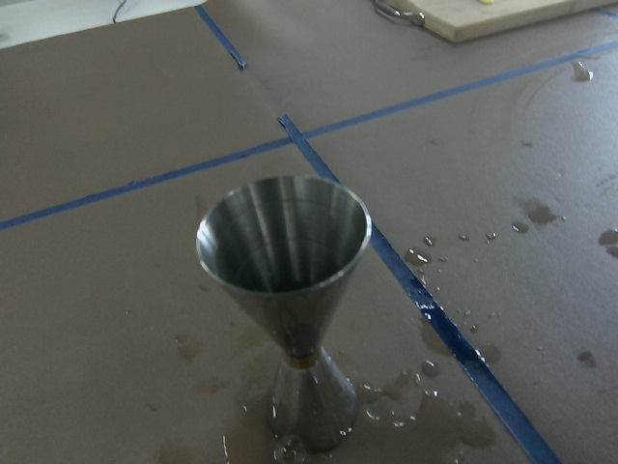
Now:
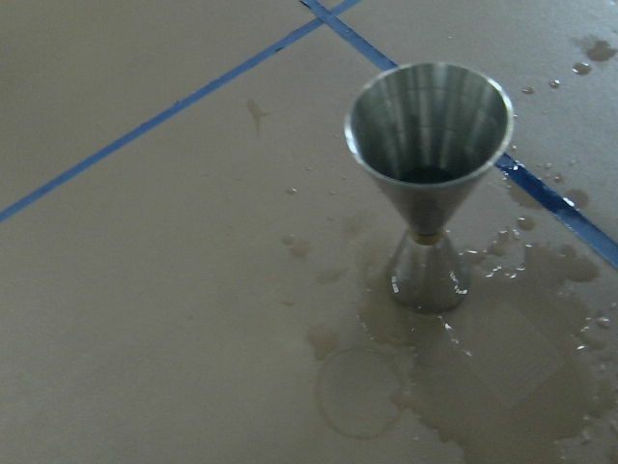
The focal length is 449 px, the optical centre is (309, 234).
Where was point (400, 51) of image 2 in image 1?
[354, 179]
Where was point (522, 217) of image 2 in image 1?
[429, 362]
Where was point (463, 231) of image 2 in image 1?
[363, 364]
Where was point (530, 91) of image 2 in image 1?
[466, 238]
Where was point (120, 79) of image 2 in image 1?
[92, 153]
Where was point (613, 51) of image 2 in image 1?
[553, 217]
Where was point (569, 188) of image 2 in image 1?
[482, 341]
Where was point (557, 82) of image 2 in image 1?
[494, 235]
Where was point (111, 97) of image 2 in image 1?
[77, 166]
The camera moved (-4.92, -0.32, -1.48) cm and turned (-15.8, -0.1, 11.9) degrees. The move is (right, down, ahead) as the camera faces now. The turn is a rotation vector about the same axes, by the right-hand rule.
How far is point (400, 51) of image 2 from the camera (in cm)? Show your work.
Match in image 1: (354, 179)
Lens distortion: small
Without the rotation = (354, 179) rotated by (15.8, 0.1, -11.9) degrees = (332, 37)
Disparity in x = 332 − 400 = -68 px
Pixels from centre = 332 − 309 = 23 px
Depth = (focal length × move right − pixels from centre × move ahead) ÷ disparity = (449 × (-4.92) − 23 × (-1.48)) ÷ (-68) = (-2209.08 − (-34.04)) ÷ (-68) = -2175.04 ÷ (-68) = 32.0 cm
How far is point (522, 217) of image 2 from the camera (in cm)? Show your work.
Match in image 1: (429, 362)
Lens distortion: small
Without the rotation = (429, 362) rotated by (15.8, 0.1, -11.9) degrees = (437, 209)
Disparity in x = 437 − 522 = -85 px
Pixels from centre = 437 − 309 = 128 px
Depth = (focal length × move right − pixels from centre × move ahead) ÷ disparity = (449 × (-4.92) − 128 × (-1.48)) ÷ (-85) = (-2209.08 − (-189.44)) ÷ (-85) = -2019.64 ÷ (-85) = 23.8 cm
